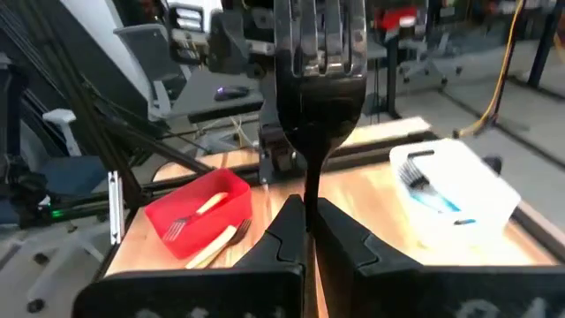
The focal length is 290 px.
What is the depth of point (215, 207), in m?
0.606
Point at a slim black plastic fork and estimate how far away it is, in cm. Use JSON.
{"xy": [320, 76], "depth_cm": 9.1}
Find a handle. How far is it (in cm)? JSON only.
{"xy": [228, 233], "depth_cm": 54.2}
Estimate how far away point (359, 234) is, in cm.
7.4
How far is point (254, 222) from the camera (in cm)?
58.1
